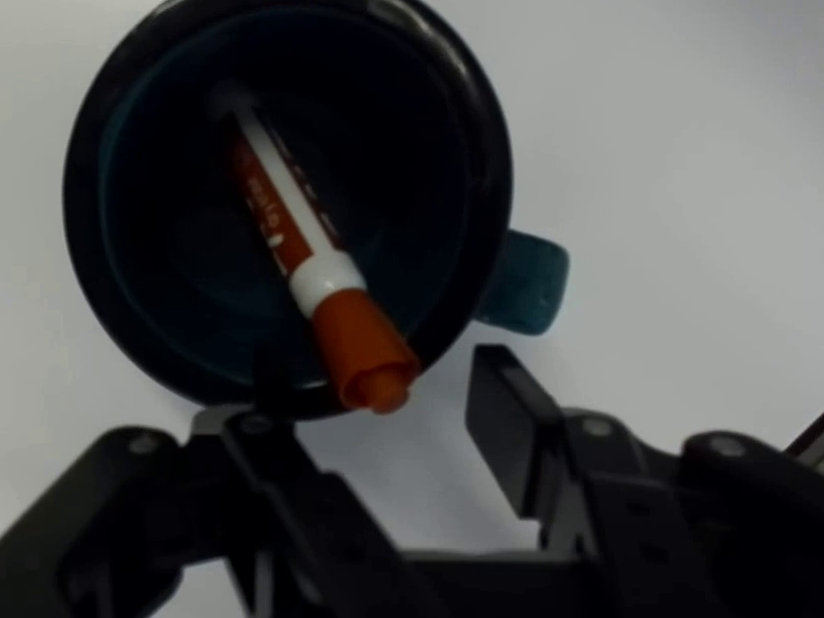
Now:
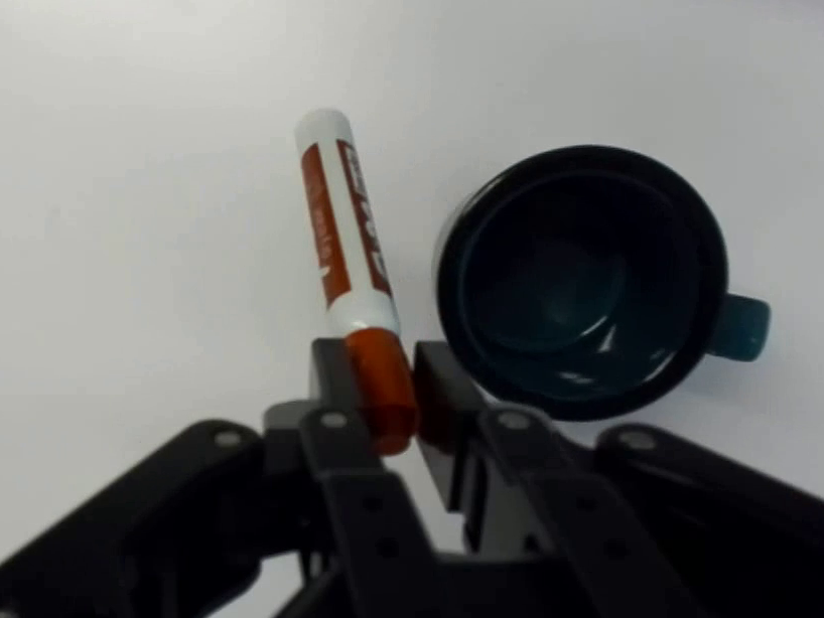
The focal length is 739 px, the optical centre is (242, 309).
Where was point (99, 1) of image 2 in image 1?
out of view
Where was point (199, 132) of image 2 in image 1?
out of view
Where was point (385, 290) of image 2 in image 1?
moved
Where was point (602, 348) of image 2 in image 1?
hidden
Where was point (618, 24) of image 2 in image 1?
out of view
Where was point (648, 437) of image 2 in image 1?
on the gripper
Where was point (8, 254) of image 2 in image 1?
out of view
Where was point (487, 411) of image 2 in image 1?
on the gripper
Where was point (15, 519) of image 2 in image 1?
out of view
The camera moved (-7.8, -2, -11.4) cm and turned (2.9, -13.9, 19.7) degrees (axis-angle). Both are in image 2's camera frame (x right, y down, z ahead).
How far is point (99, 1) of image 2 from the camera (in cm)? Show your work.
In image 1: out of view, so can't triangulate
Depth ≈ 38.7 cm
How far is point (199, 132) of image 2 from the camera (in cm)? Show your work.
In image 1: out of view, so can't triangulate
Depth ≈ 38.6 cm
